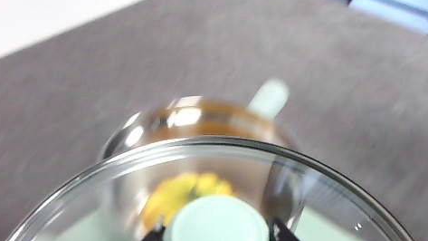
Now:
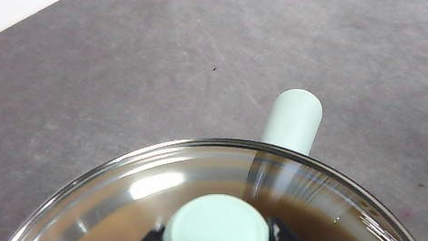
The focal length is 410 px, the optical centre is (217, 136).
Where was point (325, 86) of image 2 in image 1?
[310, 94]
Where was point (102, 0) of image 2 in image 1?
[156, 11]
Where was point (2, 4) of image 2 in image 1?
[84, 5]
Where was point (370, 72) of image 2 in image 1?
[346, 89]
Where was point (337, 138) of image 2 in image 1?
[309, 129]
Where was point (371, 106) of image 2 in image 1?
[339, 112]
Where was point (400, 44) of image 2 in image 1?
[375, 73]
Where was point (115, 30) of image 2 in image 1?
[163, 34]
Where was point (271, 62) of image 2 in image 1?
[274, 73]
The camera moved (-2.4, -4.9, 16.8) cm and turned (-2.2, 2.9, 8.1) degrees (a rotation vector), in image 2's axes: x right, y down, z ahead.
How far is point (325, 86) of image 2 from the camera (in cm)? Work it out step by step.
In image 1: (310, 94)
Lens distortion: small
With the camera's turn undone = (310, 94) rotated by (2.2, -2.9, -8.1) degrees = (281, 67)
Disparity in x = 281 − 325 = -44 px
Pixels from centre = 281 − 217 = 64 px
Depth = (focal length × move right − pixels from centre × move ahead) ÷ disparity = (410 × (-2.4) − 64 × 16.8) ÷ (-44) = (-984 − 1075.2) ÷ (-44) = -2059.2 ÷ (-44) = 46.8 cm
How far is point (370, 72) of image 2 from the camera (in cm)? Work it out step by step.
In image 1: (346, 89)
Lens distortion: small
With the camera's turn undone = (346, 89) rotated by (2.2, -2.9, -8.1) degrees = (315, 58)
Disparity in x = 315 − 370 = -55 px
Pixels from centre = 315 − 217 = 98 px
Depth = (focal length × move right − pixels from centre × move ahead) ÷ disparity = (410 × (-2.4) − 98 × 16.8) ÷ (-55) = (-984 − 1646.4) ÷ (-55) = -2630.4 ÷ (-55) = 47.8 cm
